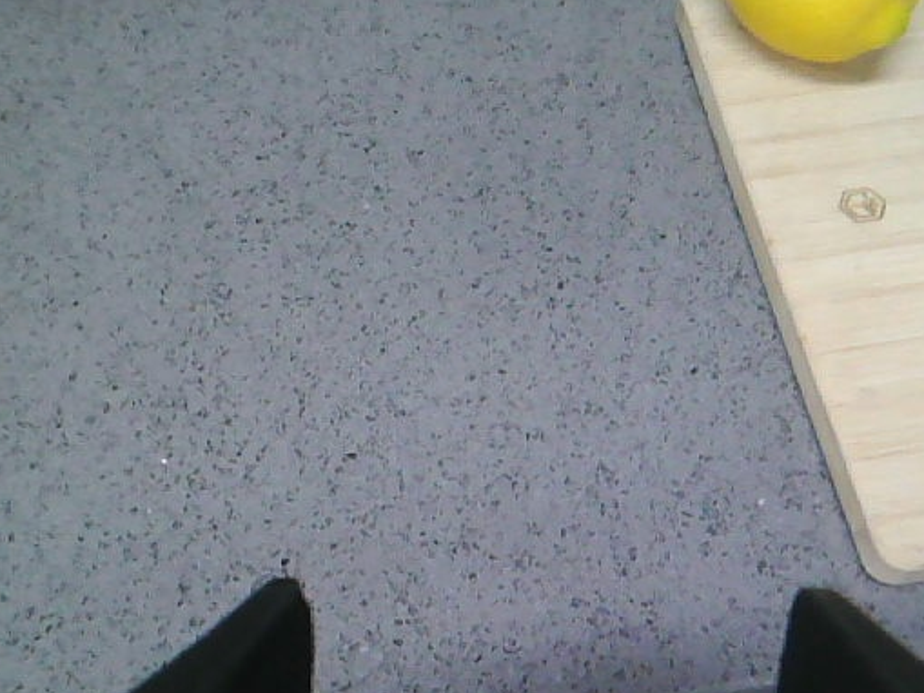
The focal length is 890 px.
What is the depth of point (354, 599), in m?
0.290
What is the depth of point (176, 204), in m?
0.370
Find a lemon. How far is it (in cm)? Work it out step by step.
Pixel: (819, 28)
Edges: (747, 28), (906, 28)
Span in the image = 906 − 747 = 159 px
Physical span ≈ 6.1 cm
Distance = focal length × physical span / span in the image = 890 × 6.1 / 159 = 34.1 cm
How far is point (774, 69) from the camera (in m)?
0.375
